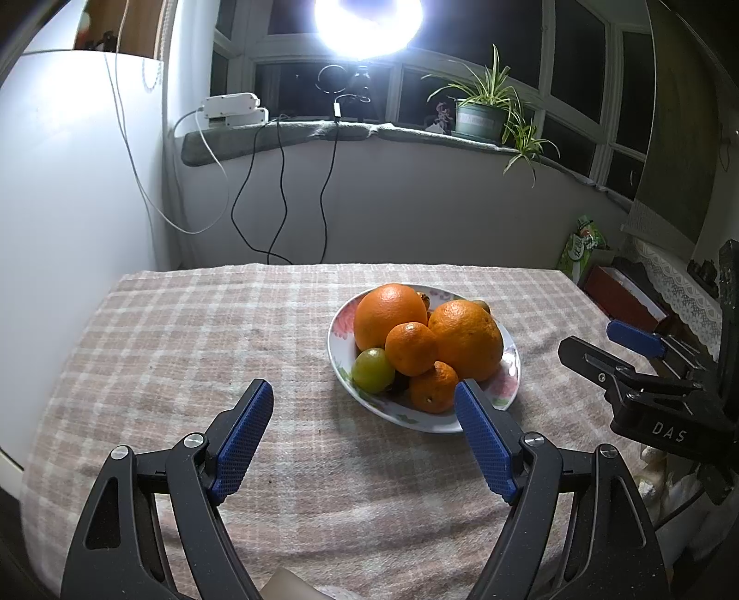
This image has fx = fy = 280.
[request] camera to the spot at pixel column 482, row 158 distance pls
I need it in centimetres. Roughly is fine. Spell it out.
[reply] fifty-nine centimetres
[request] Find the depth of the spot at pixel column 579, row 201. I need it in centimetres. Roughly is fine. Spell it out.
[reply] sixty-nine centimetres
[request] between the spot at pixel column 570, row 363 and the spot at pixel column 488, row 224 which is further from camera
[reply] the spot at pixel column 488, row 224
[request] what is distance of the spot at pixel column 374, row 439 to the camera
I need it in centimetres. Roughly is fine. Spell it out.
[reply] nineteen centimetres
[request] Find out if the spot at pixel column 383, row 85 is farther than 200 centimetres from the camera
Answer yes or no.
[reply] no
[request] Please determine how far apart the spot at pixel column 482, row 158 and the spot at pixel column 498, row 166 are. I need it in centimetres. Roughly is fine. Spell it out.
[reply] five centimetres
